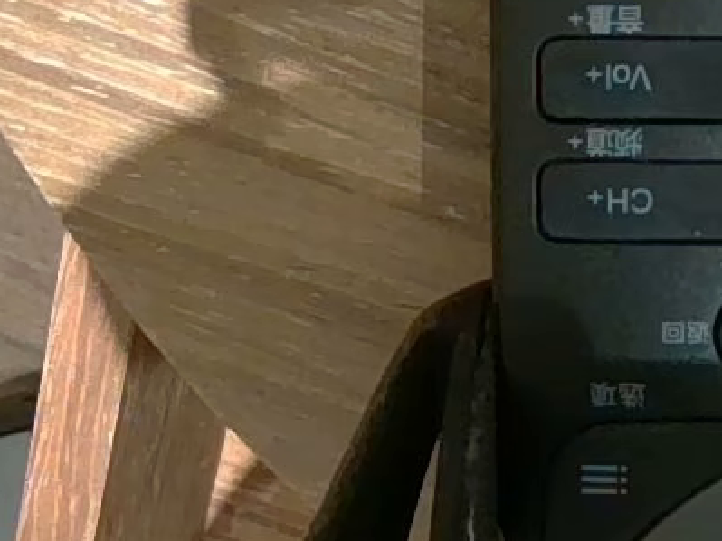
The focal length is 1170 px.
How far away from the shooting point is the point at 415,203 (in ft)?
0.488

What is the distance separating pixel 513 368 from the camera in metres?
0.097

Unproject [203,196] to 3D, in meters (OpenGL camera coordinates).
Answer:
(-0.019, 0.009, -0.157)

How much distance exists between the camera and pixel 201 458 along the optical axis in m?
0.268

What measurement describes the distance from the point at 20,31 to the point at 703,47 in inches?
3.82

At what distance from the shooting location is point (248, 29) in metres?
0.151

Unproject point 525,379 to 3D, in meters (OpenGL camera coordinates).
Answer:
(0.014, -0.009, -0.096)

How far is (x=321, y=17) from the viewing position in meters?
0.147

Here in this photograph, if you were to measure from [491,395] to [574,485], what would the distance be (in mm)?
10

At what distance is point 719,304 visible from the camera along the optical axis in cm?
9.2

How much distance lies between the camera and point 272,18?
149mm

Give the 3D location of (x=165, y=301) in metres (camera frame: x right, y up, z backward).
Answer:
(-0.025, -0.004, -0.162)

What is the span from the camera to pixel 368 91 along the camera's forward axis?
0.148m

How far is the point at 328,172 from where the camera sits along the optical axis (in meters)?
0.151
